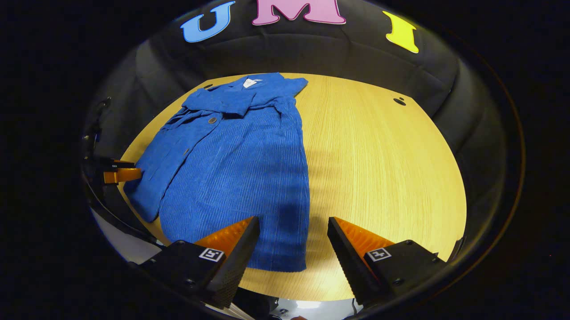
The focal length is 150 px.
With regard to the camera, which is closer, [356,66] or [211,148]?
[211,148]

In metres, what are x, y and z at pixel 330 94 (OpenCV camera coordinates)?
(0.134, -0.244, 0.380)

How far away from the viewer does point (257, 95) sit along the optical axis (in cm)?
36.2

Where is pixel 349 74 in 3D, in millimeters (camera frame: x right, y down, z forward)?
(275, -446, 460)

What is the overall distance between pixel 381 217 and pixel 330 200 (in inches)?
3.48

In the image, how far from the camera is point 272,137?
25.9 cm

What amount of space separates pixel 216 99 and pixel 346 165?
39.6 centimetres

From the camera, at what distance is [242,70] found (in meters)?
0.56

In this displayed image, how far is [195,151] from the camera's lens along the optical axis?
0.788ft

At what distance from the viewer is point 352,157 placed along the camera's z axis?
229mm

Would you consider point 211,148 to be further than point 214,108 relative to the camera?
No

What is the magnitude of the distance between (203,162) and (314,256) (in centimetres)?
24.7

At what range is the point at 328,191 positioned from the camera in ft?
0.64

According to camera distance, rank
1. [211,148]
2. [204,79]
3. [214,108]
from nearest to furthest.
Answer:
[211,148], [214,108], [204,79]

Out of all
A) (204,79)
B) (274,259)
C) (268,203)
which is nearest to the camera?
(274,259)

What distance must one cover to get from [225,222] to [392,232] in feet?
0.80

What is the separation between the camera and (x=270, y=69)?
0.54 m

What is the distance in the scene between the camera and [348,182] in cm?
20.0

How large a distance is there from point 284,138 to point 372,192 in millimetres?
185

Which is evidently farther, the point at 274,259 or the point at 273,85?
the point at 273,85

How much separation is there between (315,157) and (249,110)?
22.3 cm

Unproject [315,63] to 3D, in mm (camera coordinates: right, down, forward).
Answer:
(122, -491, 456)

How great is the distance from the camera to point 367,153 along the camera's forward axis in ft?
0.76
